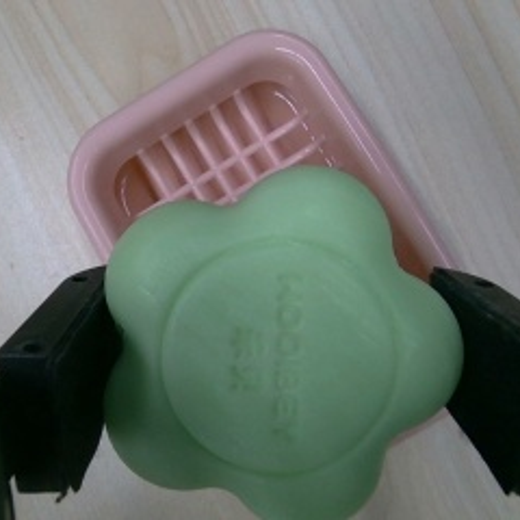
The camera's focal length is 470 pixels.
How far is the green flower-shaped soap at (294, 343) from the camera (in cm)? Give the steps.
Real size ≈ 5.3 cm
Opposite edges: (126, 343), (460, 343)
Size in the image = 460 - 126 = 334 px
Distance from the camera = focal length * real size / size in the image = 470 * 5.3 / 334 = 7.5 cm
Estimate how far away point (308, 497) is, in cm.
7.1
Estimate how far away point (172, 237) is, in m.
0.071
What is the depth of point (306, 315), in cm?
6.8
